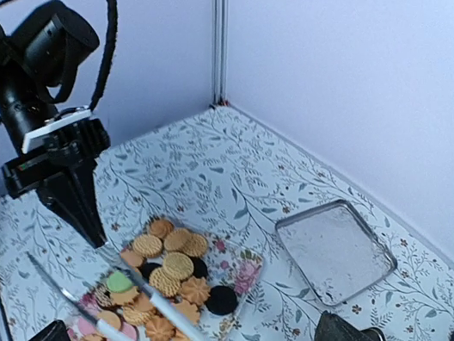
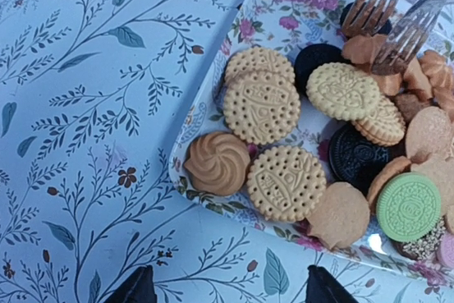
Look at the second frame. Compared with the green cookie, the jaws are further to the left in the image.
